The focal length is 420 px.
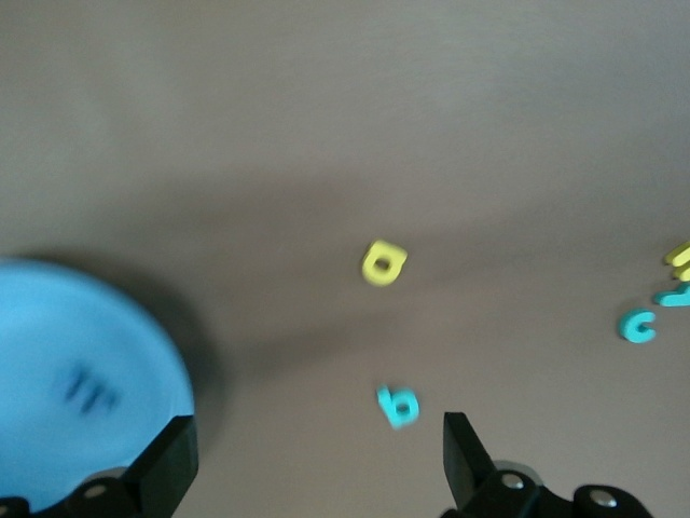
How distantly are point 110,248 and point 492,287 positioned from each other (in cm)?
25.3

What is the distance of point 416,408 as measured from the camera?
1.007 feet

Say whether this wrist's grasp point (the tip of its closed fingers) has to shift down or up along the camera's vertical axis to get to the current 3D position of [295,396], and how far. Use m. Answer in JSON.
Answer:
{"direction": "down", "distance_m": 0.035}

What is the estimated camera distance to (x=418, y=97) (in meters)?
0.249

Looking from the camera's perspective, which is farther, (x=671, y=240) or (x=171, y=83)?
(x=671, y=240)

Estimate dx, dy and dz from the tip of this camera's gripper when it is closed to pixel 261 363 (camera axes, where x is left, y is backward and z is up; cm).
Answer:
(5.1, -13.0, -0.8)

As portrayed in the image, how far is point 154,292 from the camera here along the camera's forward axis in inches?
10.74

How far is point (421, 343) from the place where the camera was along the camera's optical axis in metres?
0.299

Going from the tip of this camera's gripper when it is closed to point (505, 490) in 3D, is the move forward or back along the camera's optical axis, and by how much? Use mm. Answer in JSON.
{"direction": "back", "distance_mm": 64}

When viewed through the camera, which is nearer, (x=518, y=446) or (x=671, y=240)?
(x=671, y=240)

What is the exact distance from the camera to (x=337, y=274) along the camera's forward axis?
0.279 metres

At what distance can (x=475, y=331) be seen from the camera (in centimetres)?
29.9

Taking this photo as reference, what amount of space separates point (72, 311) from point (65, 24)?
0.167m

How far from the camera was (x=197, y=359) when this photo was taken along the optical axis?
0.290 m

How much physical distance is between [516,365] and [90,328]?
29.9cm

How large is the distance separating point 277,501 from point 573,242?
0.298m

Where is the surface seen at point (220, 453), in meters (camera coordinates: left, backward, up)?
(0.097, -0.315, -0.144)

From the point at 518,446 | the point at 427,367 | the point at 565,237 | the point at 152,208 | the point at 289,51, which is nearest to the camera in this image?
the point at 289,51

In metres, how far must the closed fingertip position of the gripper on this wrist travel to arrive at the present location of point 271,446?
0.177

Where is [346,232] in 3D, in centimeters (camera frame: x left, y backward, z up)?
(0.1, -27.1, 2.0)

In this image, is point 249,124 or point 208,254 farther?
point 208,254

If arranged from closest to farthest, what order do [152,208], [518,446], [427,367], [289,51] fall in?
[289,51] → [152,208] → [427,367] → [518,446]

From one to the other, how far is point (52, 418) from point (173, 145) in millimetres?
211

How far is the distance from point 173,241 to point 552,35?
0.261 m

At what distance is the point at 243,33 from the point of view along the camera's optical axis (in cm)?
23.2

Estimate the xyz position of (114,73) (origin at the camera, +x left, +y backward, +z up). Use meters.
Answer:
(0.132, -0.233, 0.107)

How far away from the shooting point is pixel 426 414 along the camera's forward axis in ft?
1.042
